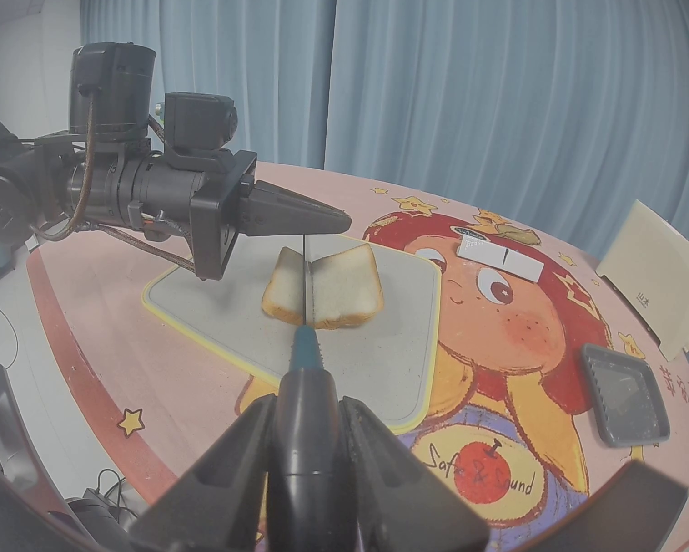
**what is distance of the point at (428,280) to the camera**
The camera is separated from the point at (428,280) by 9.2 in.

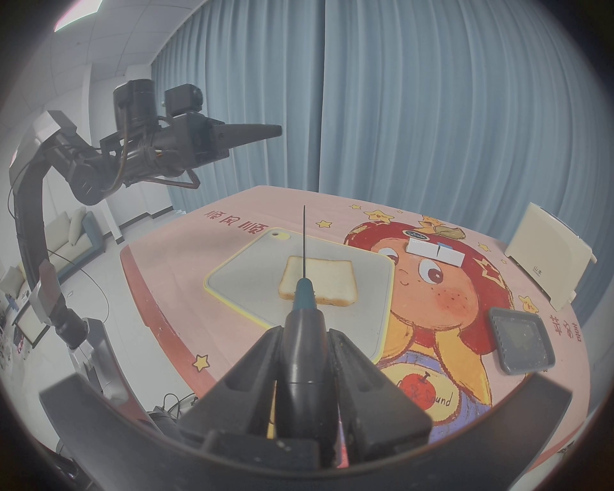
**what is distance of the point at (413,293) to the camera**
The camera is separated from the point at (413,293) by 8.1 in.

